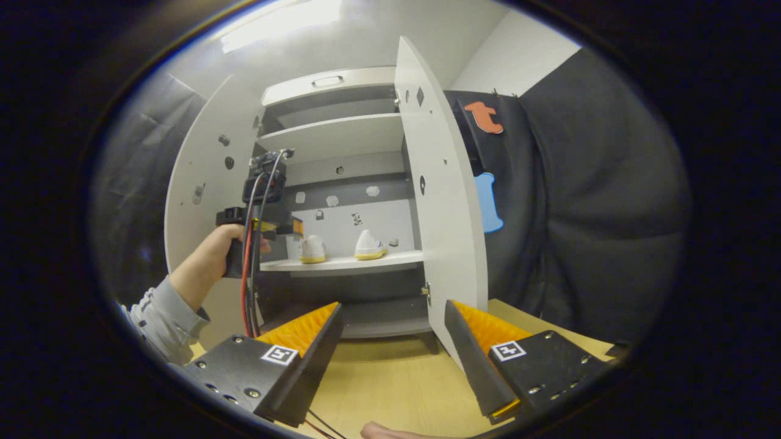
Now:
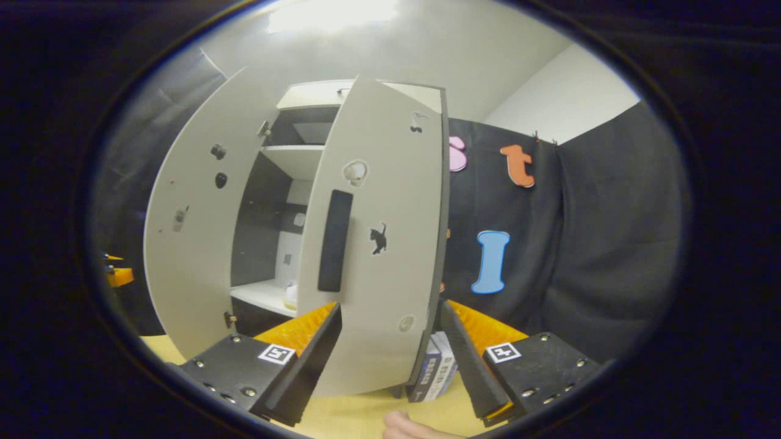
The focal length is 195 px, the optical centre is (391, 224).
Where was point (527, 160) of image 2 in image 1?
[491, 112]
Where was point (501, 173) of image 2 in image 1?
[471, 126]
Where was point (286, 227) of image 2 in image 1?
[290, 205]
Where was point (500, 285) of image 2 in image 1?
[500, 222]
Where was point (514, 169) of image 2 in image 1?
[481, 121]
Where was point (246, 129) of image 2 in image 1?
[242, 122]
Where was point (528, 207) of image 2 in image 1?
[503, 149]
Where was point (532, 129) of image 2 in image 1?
[490, 88]
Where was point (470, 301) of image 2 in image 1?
hidden
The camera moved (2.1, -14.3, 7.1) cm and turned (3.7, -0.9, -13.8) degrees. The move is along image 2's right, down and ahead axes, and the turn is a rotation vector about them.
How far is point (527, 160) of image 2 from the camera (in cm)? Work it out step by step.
Same point in image 1: (491, 112)
Lens distortion: too large to triangulate
Depth by eye ≈ 84.7 cm
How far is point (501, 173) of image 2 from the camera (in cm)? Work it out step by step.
Same point in image 1: (471, 126)
Lens distortion: too large to triangulate
Depth by eye ≈ 83.6 cm
